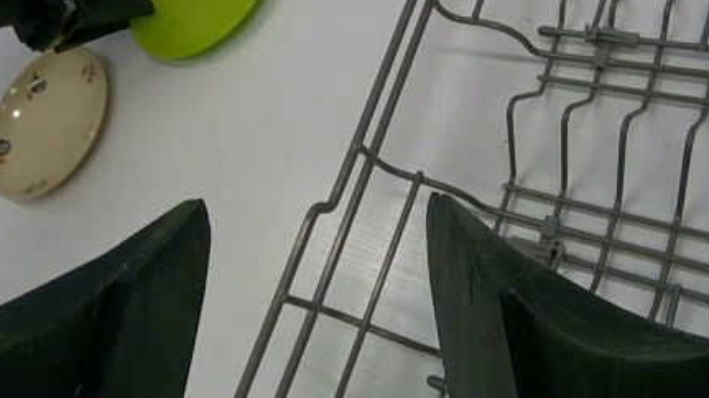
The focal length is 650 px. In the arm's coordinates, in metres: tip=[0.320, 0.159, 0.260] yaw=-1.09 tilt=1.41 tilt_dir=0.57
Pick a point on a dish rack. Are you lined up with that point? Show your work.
Dish rack: at (620, 64)
Going straight down, the gripper lands at: (542, 362)
Gap right in the image ≈ 0.071 m
Gap up in the image ≈ 0.153 m
Image right, in the arm's axes = (cos(yaw), sin(yaw)) = (cos(-1.09), sin(-1.09)) = (0.462, -0.887)
Image up, in the arm's axes = (-sin(yaw), cos(yaw)) = (0.887, 0.462)
Move = gap right × image right + gap up × image up = 0.071 × (0.462, -0.887) + 0.153 × (0.887, 0.462) = (0.169, 0.008) m
Goal = tip + move = (0.320, 0.159) + (0.169, 0.008) = (0.489, 0.167) m
Distance to move = √(0.169² + 0.008²) = 0.169 m
Lined up (within 0.02 m)? 0.169 ≥ 0.02, so no
